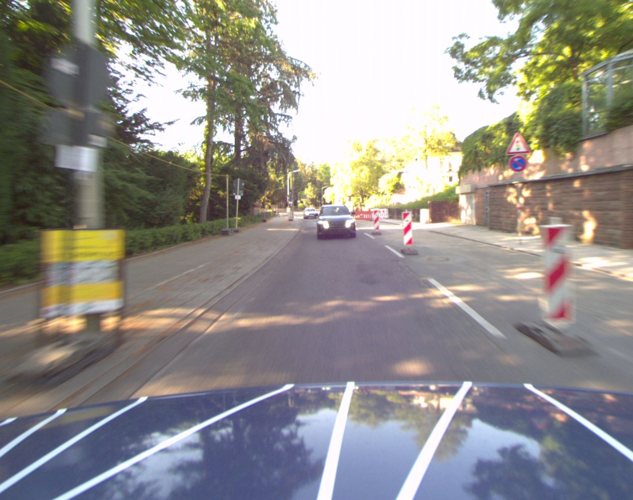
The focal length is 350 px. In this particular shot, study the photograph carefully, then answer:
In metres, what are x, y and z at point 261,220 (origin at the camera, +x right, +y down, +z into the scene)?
(-4.54, -2.72, 30.53)

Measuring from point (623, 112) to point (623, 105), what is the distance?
0.19m

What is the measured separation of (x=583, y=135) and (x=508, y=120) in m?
5.49

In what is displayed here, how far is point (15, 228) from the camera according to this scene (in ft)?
28.6

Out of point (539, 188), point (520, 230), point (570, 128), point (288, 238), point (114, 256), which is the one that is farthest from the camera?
point (288, 238)

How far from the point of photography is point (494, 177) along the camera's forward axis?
17577mm

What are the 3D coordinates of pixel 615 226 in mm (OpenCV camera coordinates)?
(8712, -656, 9135)

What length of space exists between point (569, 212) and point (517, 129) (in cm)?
613

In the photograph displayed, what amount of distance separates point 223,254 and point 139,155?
7622mm

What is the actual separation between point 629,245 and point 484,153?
11342 millimetres

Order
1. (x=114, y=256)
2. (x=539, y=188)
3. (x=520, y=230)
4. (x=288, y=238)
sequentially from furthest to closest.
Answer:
(x=288, y=238) → (x=520, y=230) → (x=539, y=188) → (x=114, y=256)

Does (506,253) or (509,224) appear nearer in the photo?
(506,253)

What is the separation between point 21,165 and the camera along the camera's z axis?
798 centimetres

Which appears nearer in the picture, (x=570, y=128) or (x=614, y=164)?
(x=614, y=164)

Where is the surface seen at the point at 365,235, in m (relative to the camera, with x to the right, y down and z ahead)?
(2.71, -0.79, 18.19)

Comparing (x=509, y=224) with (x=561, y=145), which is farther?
(x=509, y=224)

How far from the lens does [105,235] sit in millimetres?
10553

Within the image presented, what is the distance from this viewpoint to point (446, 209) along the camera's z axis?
81.3 ft

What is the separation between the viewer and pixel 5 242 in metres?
8.40

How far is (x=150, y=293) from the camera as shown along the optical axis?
22.6 feet

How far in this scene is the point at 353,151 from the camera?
6546cm

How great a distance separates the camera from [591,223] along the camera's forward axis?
33.1 feet

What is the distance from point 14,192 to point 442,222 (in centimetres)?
2324
